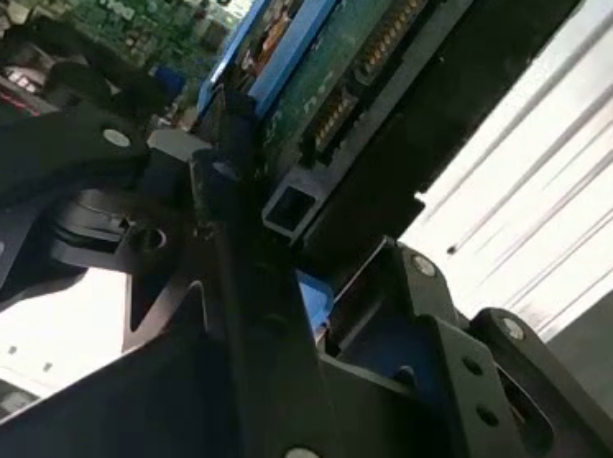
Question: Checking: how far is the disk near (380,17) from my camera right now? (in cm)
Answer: 11.7 cm.

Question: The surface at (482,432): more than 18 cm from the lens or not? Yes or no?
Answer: No.

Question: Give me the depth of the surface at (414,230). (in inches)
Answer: 22.2 in.

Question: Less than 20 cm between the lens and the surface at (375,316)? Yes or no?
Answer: Yes.

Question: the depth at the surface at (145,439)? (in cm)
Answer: 7.0 cm.

